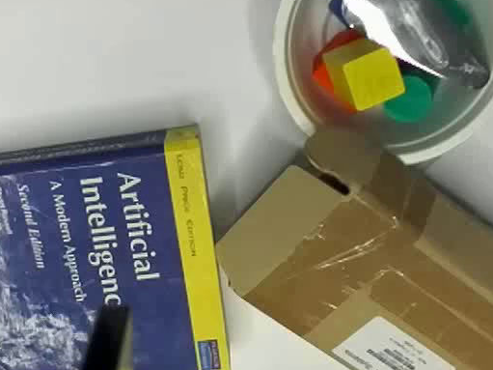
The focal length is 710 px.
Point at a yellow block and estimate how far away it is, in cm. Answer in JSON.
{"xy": [366, 75], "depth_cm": 40.3}
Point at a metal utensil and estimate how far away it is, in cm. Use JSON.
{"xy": [392, 8], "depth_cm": 43.2}
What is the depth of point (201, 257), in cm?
50.4
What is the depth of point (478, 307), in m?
0.471
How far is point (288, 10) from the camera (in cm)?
42.9
